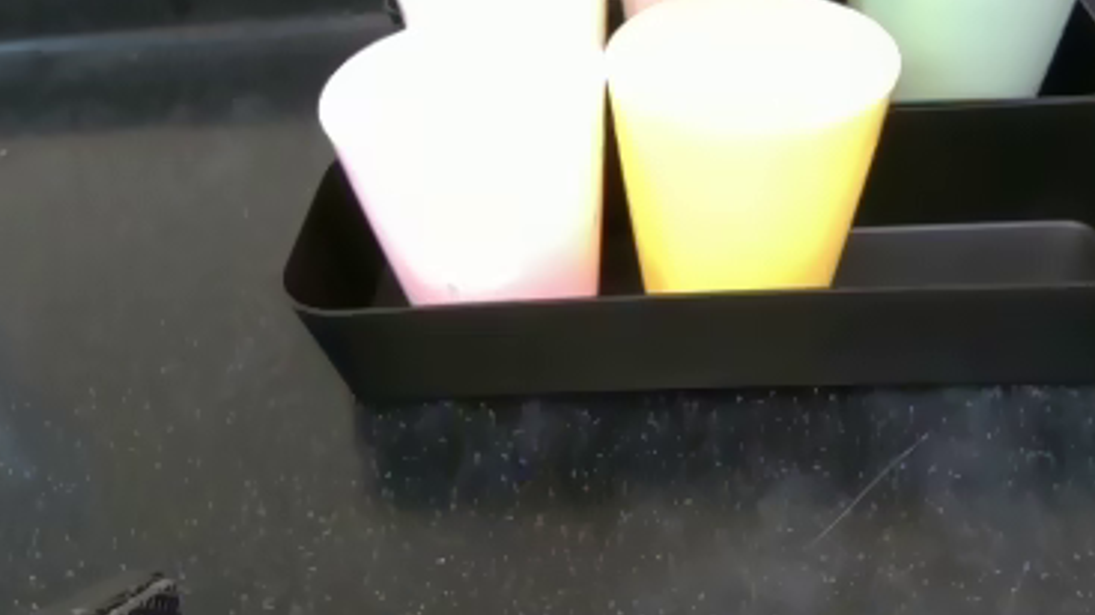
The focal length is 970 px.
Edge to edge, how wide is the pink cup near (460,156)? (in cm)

6.7 cm.

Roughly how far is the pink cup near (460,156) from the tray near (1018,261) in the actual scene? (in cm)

18.9 cm.

